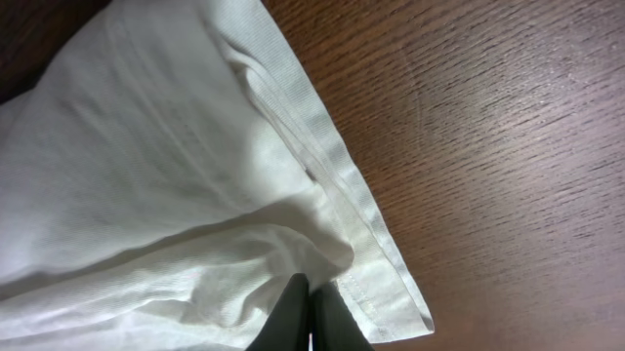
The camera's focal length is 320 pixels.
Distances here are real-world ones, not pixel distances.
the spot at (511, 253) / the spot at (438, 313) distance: 5.0 centimetres
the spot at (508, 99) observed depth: 9.8 centimetres
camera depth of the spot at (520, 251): 13.4 centimetres
